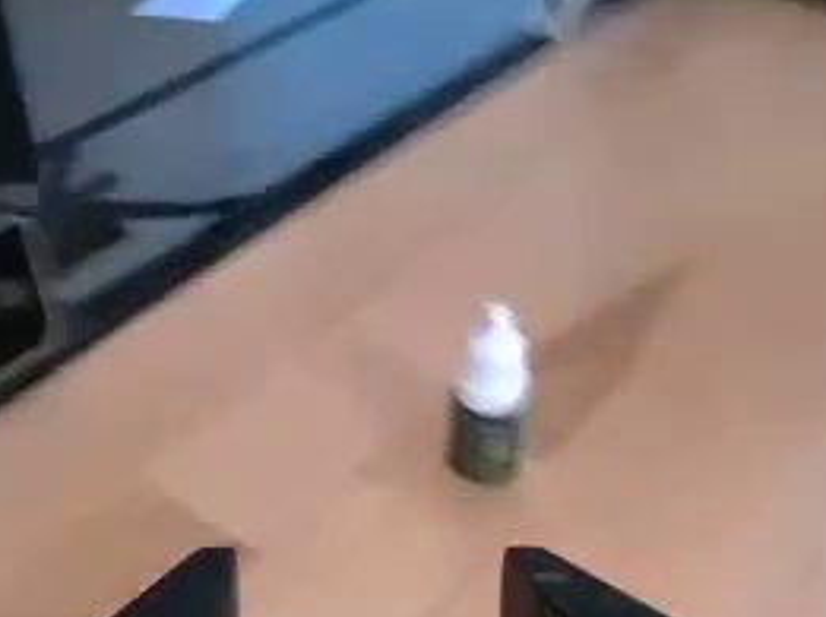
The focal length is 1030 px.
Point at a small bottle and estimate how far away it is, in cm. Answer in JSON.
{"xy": [495, 387], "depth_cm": 25.1}
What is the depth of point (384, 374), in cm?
30.4
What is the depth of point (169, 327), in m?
0.326
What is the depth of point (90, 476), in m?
0.278
